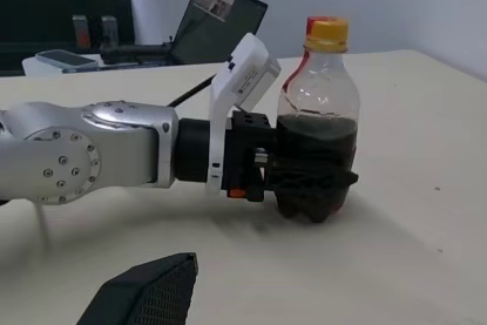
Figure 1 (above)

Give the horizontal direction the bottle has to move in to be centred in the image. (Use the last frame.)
left
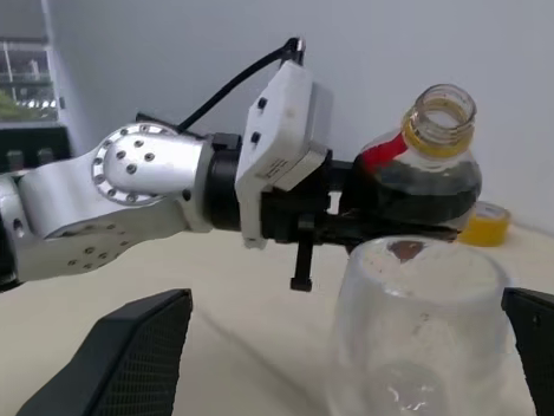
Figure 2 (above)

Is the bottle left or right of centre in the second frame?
right
